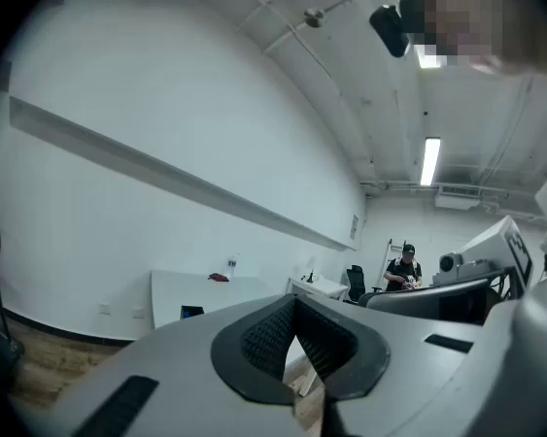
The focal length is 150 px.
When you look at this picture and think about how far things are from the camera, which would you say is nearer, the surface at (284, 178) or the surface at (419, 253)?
The surface at (284, 178), I think.
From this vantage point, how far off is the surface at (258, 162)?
Maybe 1.10 metres.
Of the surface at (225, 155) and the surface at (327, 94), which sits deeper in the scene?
It would be the surface at (327, 94).
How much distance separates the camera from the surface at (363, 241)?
3.28 metres from the camera.
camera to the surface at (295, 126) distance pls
About 1.35 metres.
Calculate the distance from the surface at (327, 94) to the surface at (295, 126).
Best guess: 0.61 metres.
